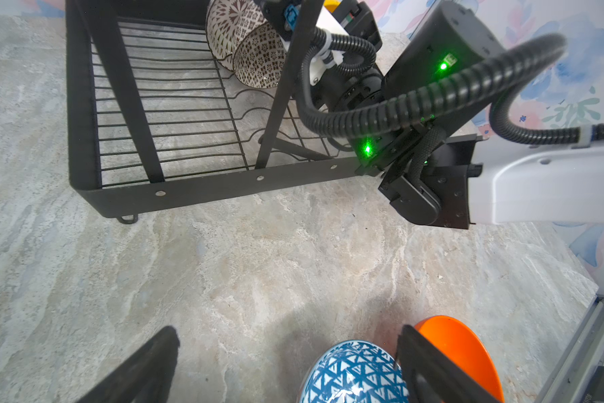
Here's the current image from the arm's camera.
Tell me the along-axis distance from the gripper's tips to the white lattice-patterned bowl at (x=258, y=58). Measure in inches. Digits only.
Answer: 12.3
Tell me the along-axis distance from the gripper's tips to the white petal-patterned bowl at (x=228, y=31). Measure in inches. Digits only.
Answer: 11.4
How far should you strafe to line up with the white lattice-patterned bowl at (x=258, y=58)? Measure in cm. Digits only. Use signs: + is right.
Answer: -3.8
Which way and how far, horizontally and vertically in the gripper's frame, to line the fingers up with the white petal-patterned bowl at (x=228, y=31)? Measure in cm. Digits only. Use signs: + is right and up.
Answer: [-7.1, 14.5]
